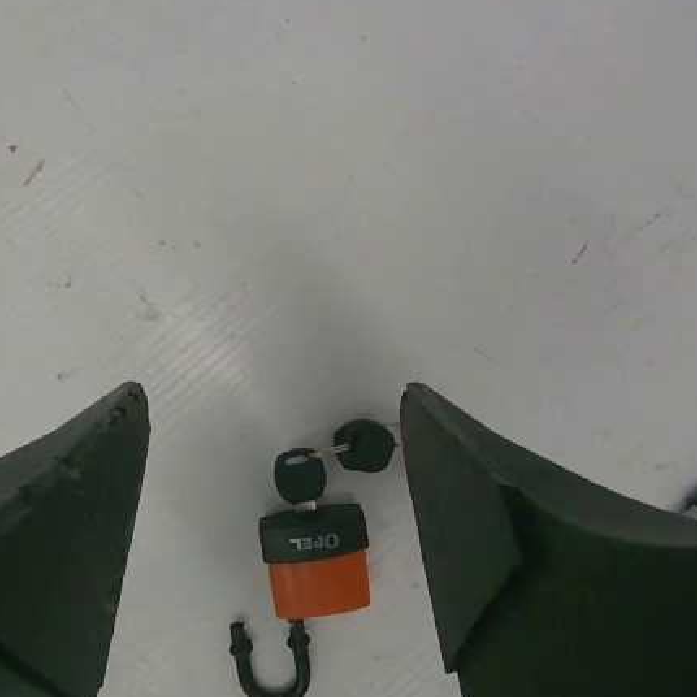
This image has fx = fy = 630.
the padlock at (314, 549)_width:
41 mm
estimated depth of the padlock at (314, 549):
263 mm
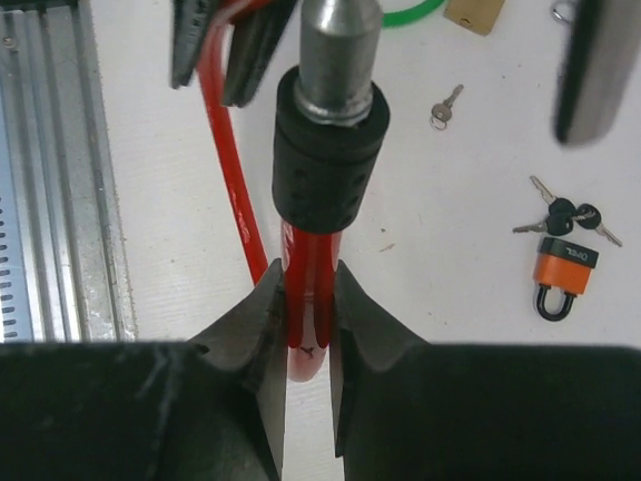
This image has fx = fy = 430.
estimated depth of the small key at (588, 216):
390 mm
